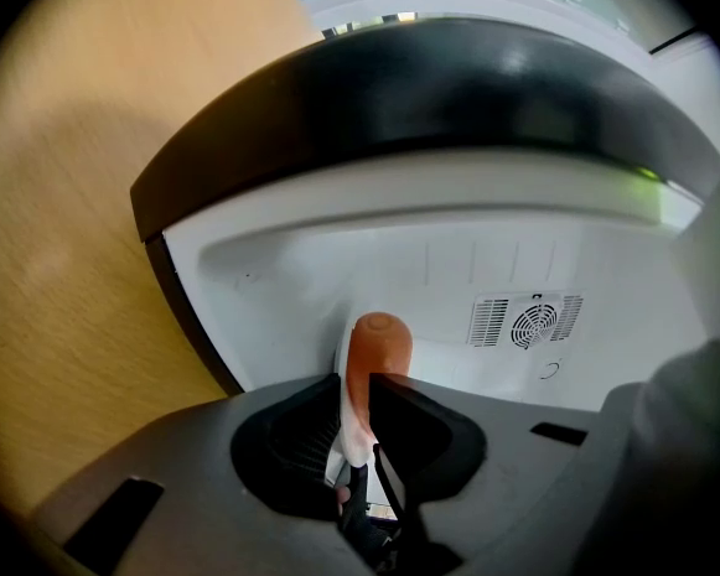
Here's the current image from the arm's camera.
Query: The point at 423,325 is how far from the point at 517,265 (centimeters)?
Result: 15.4 centimeters
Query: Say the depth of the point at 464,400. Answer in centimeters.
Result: 6.8 centimeters
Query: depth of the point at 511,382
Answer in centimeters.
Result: 28.1 centimeters
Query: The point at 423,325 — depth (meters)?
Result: 0.271 meters
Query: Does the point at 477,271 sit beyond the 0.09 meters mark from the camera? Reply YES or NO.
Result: YES
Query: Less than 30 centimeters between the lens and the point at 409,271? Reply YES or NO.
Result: YES
